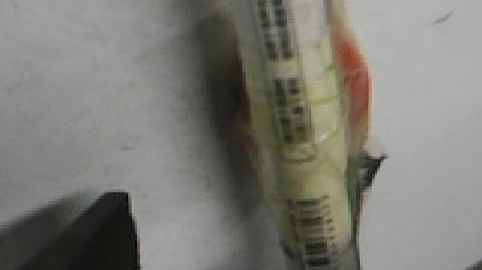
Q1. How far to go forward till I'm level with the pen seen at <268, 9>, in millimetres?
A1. Around 14 mm

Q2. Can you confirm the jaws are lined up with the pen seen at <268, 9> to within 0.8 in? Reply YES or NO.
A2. NO

